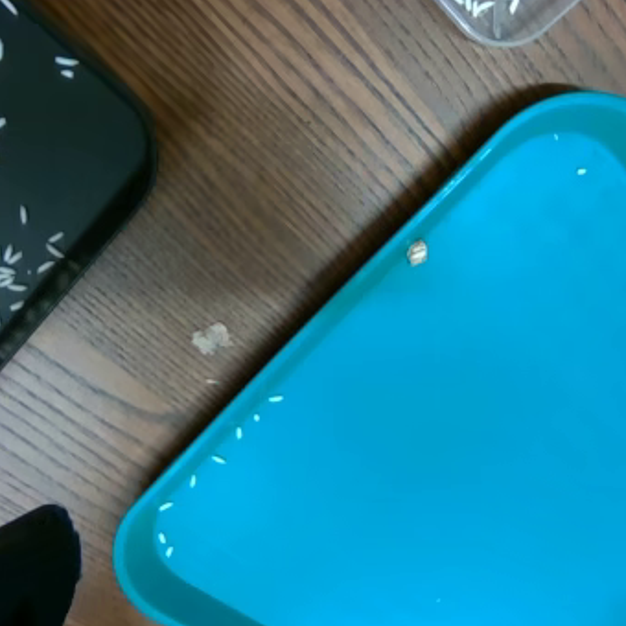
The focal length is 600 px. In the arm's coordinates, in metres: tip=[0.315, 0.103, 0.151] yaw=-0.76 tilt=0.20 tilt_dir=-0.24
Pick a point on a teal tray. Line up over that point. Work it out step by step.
Teal tray: pixel (556, 387)
Spot straight below the gripper: (295, 274)
Gap right in the image ≈ 0.119 m
Gap up in the image ≈ -0.058 m
Image right, in the arm's axes = (cos(yaw), sin(yaw)) = (cos(-0.76), sin(-0.76)) = (0.725, -0.689)
Image up, in the arm's axes = (-sin(yaw), cos(yaw)) = (0.689, 0.725)
Move = gap right × image right + gap up × image up = 0.119 × (0.725, -0.689) + (-0.058) × (0.689, 0.725) = (0.046, -0.124) m
Goal = tip + move = (0.315, 0.103) + (0.046, -0.124) = (0.361, -0.021) m
Length of the move = √(0.046² + (-0.124)²) = 0.132 m
Lined up before moving (within 0.02 m)? 0.132 ≥ 0.02, so no
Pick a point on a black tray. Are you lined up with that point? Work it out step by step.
Black tray: pixel (74, 168)
Spot straight below the gripper: (295, 274)
Gap right in the image ≈ -0.077 m
Gap up in the image ≈ 0.042 m
Image right, in the arm's axes = (cos(yaw), sin(yaw)) = (cos(-0.76), sin(-0.76)) = (0.725, -0.689)
Image up, in the arm's axes = (-sin(yaw), cos(yaw)) = (0.689, 0.725)
Move = gap right × image right + gap up × image up = -0.077 × (0.725, -0.689) + 0.042 × (0.689, 0.725) = (-0.027, 0.084) m
Goal = tip + move = (0.315, 0.103) + (-0.027, 0.084) = (0.288, 0.187) m
Length of the move = √((-0.027)² + 0.084²) = 0.088 m
Lined up (within 0.02 m)? 0.088 ≥ 0.02, so no
